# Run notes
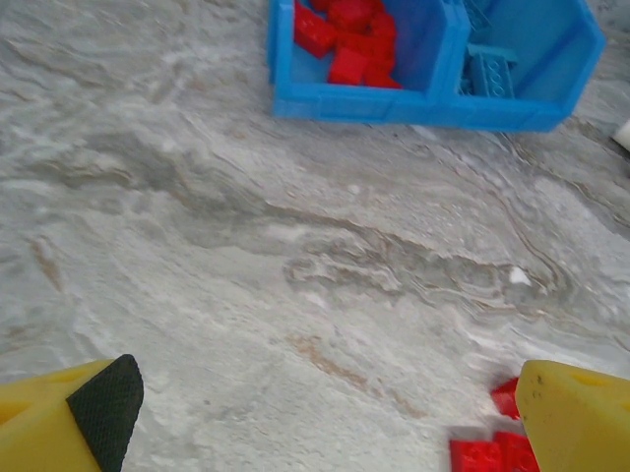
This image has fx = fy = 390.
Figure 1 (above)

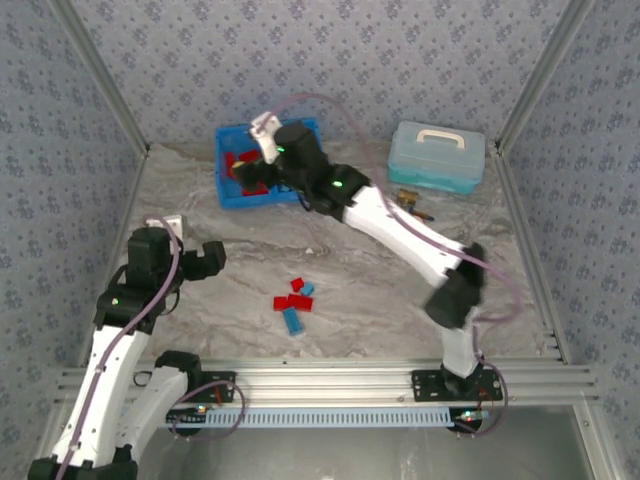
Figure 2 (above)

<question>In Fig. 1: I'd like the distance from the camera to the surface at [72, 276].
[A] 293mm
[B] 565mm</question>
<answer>[A] 293mm</answer>
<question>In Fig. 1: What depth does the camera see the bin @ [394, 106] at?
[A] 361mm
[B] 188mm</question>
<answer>[A] 361mm</answer>
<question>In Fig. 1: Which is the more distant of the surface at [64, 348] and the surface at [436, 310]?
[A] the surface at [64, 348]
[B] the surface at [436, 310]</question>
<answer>[B] the surface at [436, 310]</answer>
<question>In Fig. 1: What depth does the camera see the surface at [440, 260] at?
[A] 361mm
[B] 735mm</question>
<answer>[A] 361mm</answer>
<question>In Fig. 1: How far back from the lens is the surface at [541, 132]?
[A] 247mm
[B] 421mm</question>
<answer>[B] 421mm</answer>
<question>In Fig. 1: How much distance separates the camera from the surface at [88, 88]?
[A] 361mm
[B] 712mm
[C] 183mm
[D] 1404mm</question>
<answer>[A] 361mm</answer>
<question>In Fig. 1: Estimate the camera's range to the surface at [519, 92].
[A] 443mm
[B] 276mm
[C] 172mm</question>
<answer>[A] 443mm</answer>
